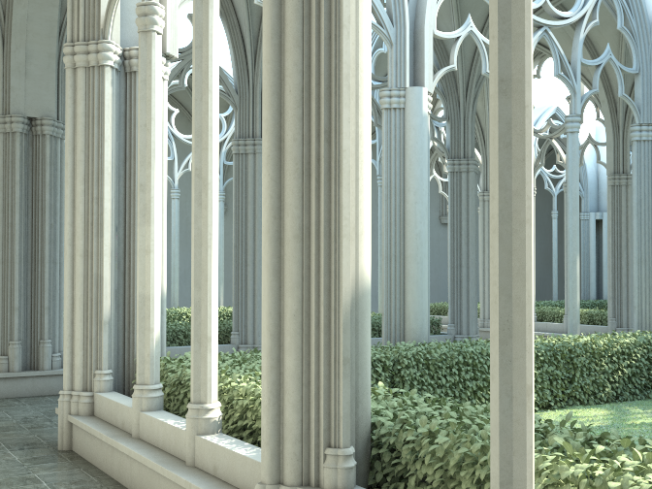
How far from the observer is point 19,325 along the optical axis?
1266cm

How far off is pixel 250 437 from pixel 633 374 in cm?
690

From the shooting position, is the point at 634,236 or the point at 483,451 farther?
the point at 634,236

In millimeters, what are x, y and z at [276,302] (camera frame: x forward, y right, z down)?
(4724, -272, 316)

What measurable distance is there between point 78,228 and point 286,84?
4.61 meters

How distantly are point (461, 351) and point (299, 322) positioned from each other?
18.3 ft

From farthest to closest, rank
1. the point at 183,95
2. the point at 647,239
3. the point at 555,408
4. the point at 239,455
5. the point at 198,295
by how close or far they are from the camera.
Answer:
the point at 183,95 → the point at 647,239 → the point at 555,408 → the point at 198,295 → the point at 239,455

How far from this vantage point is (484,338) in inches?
902

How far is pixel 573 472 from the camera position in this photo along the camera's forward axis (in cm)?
363

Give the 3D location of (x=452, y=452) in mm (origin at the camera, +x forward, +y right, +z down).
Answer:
(4356, 648, 1064)

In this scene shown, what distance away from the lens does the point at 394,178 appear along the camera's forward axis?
10.7 meters

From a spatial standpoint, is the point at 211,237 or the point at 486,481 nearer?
the point at 486,481

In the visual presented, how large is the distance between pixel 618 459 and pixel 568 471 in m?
0.33

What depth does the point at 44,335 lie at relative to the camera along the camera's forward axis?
1279cm

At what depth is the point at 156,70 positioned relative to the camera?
7513 millimetres

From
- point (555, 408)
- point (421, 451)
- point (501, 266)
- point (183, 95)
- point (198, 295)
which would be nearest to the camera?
point (501, 266)

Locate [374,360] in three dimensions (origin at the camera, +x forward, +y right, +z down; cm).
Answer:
(932, 53, 126)

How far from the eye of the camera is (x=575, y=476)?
360 cm

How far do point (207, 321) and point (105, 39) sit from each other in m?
3.80

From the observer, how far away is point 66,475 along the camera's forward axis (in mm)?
7525

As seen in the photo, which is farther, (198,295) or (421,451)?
(198,295)

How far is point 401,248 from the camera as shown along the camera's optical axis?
1062cm

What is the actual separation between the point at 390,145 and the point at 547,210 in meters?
26.0
